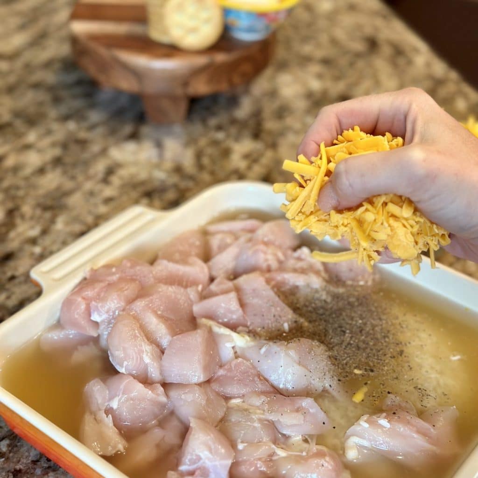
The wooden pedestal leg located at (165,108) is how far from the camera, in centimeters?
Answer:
71.3 centimeters
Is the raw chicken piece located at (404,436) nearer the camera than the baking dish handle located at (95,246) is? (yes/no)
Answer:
yes
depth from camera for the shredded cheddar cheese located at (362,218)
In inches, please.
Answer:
17.3 inches
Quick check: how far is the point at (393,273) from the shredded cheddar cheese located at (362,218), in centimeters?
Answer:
12.4 centimeters
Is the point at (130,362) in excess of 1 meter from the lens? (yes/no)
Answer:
no
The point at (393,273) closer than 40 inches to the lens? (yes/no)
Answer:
yes
